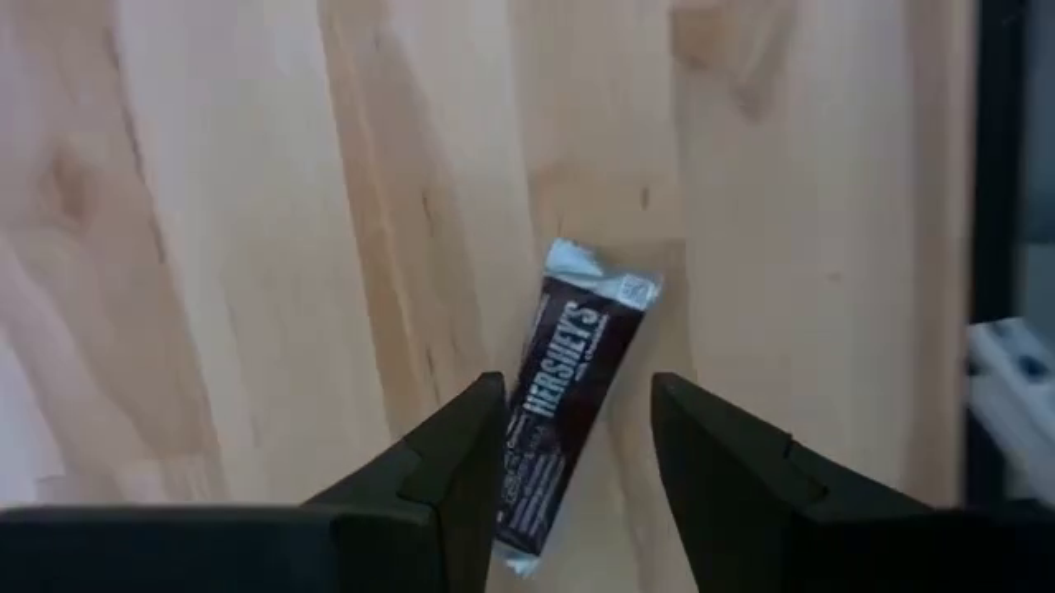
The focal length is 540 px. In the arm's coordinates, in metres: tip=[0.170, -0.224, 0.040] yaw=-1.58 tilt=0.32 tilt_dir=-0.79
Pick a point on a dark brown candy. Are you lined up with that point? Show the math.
Dark brown candy: pixel (562, 396)
Where the gripper would land: (549, 365)
Offset right in the image ≈ 0.003 m
Offset up in the image ≈ -0.008 m
Image right, in the arm's axes = (cos(yaw), sin(yaw)) = (cos(-1.58), sin(-1.58)) = (-0.009, -1.000)
Image up, in the arm's axes = (-sin(yaw), cos(yaw)) = (1.000, -0.009)
Move = offset right · image right + offset up · image up = 0.003 · (-0.009, -1.000) + (-0.008) · (1.000, -0.009) = (-0.008, -0.003) m
Goal = tip + move = (0.170, -0.224) + (-0.008, -0.003) = (0.162, -0.227) m
Distance to move = √((-0.008)² + (-0.003)²) = 0.009 m
Lined up (within 0.02 m)? 0.009 < 0.02, so yes
